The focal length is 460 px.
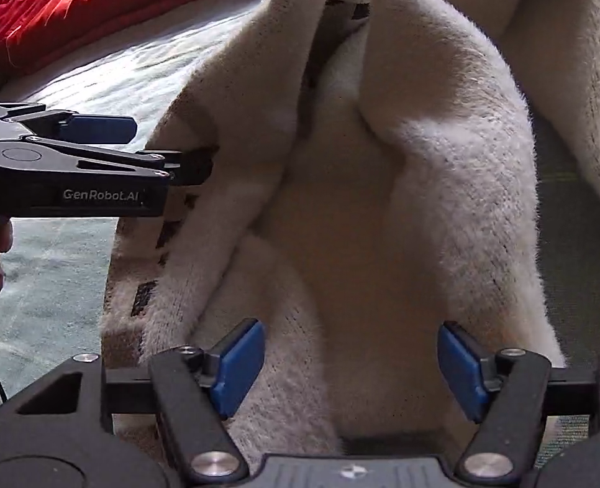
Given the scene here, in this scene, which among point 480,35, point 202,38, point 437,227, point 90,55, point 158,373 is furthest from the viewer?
point 90,55

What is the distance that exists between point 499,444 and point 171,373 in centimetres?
6.2

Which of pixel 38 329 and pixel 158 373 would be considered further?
pixel 38 329

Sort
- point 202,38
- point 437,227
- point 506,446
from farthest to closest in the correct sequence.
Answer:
point 202,38, point 437,227, point 506,446

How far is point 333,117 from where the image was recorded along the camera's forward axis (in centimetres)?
27.1

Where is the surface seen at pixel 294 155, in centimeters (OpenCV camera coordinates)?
(-0.4, -5.4, 27.8)

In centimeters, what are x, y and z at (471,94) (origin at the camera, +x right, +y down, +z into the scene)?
(6.8, -6.1, 17.1)

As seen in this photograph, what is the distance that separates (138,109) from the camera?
0.52m

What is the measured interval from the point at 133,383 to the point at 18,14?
1337 millimetres

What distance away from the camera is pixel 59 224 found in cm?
42.8

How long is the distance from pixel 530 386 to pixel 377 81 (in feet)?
0.62

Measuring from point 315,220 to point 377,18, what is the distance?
0.12m

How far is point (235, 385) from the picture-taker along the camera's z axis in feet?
0.34

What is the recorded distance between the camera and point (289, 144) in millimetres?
271

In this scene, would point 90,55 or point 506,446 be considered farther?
point 90,55

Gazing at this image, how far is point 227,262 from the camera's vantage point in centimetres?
25.0

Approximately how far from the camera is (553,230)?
0.22 m

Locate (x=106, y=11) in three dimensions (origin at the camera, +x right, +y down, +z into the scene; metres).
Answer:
(-0.407, -0.461, 0.797)

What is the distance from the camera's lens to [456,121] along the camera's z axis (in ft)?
0.56

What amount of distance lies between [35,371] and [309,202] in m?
0.26

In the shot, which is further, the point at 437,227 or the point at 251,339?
the point at 437,227

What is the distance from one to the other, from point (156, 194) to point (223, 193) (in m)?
0.07

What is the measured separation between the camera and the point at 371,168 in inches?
9.94
